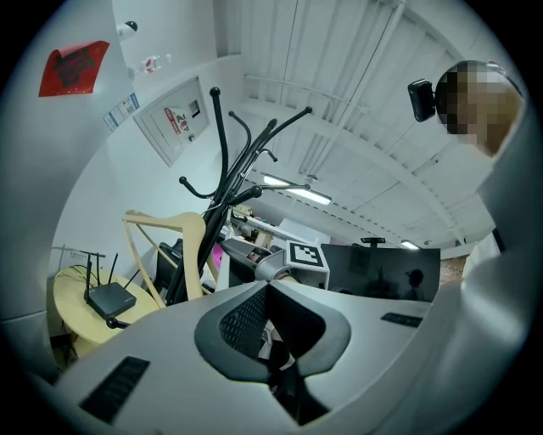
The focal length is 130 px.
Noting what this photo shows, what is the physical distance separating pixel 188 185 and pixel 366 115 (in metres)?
1.774

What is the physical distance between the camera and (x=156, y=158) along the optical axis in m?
0.682

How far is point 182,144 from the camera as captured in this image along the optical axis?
2.792 ft

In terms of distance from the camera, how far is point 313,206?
3147mm

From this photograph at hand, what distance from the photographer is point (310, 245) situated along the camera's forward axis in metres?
0.213

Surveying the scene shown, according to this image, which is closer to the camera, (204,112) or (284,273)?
(284,273)

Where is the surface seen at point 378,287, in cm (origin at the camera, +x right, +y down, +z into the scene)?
(90.5, 61.5, 76.9)

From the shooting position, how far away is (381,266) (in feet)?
2.787

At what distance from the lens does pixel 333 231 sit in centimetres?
305.5

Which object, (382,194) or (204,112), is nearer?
(204,112)

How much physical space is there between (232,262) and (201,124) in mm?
1249

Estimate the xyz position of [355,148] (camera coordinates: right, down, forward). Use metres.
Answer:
(1.054, -0.784, 1.277)

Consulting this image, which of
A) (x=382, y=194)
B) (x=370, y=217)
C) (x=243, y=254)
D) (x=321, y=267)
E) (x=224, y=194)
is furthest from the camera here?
(x=370, y=217)

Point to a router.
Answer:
(111, 299)

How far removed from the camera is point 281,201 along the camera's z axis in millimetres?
3174

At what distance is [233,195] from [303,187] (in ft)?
0.670

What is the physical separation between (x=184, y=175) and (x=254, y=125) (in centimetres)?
133.0

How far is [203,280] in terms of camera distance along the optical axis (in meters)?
1.235
